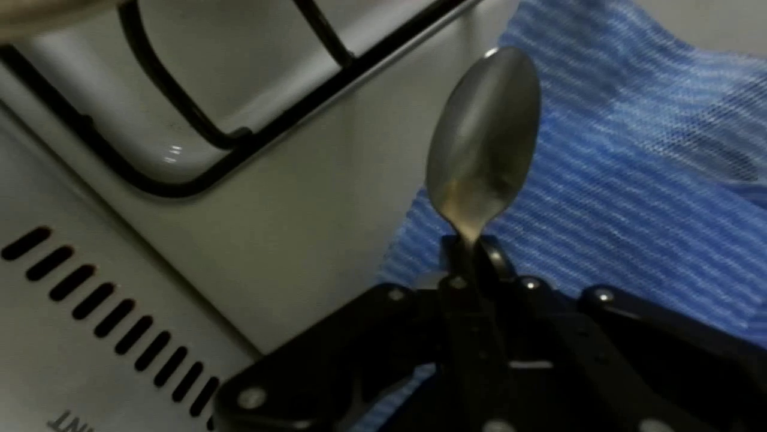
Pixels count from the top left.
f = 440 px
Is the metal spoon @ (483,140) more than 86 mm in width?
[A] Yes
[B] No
[B] No

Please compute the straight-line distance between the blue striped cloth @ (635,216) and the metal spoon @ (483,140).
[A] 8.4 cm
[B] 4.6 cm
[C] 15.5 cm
[A] 8.4 cm

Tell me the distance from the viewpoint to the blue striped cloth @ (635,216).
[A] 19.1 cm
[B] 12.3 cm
[A] 19.1 cm

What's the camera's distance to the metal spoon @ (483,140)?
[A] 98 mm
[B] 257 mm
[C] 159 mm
[C] 159 mm

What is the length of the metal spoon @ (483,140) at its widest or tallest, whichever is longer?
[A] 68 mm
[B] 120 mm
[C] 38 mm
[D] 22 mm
[A] 68 mm

